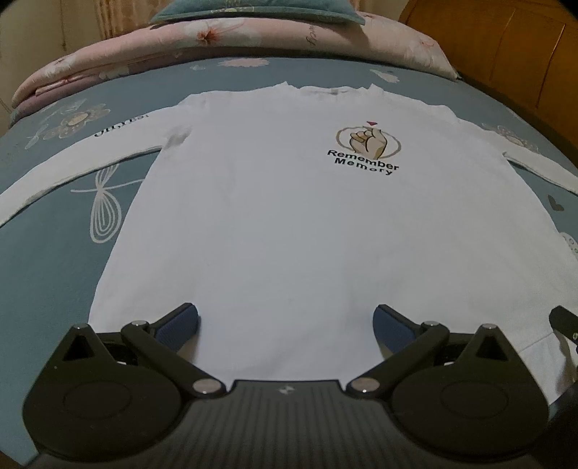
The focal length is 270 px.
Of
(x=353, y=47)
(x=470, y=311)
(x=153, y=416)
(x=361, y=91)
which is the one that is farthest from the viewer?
(x=353, y=47)

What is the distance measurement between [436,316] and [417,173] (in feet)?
0.54

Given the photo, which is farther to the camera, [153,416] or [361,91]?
[361,91]

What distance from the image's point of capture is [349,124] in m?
0.32

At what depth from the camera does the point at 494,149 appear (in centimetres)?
30.5

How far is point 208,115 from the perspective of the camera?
0.34m

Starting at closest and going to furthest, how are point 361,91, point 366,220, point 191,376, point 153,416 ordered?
point 153,416 → point 191,376 → point 366,220 → point 361,91

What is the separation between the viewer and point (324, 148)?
27.5 centimetres

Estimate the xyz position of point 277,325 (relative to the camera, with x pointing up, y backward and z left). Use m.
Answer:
(-0.045, -0.143, 0.004)

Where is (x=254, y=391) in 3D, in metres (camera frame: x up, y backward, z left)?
(-0.036, -0.058, 0.008)

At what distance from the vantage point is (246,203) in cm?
21.0

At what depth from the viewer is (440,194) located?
228 millimetres

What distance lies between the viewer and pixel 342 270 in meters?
0.17

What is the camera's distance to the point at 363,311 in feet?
0.49

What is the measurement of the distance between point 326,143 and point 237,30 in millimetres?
695

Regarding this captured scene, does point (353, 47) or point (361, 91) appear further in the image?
point (353, 47)

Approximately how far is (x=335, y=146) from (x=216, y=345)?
0.771 ft

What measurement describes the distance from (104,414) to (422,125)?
443mm

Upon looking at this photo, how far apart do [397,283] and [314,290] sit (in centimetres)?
5.5

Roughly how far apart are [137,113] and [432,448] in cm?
52.9

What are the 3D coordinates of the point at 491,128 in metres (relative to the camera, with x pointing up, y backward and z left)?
(0.250, -0.418, -0.447)

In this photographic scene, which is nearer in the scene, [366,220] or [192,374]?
[192,374]

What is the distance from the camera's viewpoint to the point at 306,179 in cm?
23.4
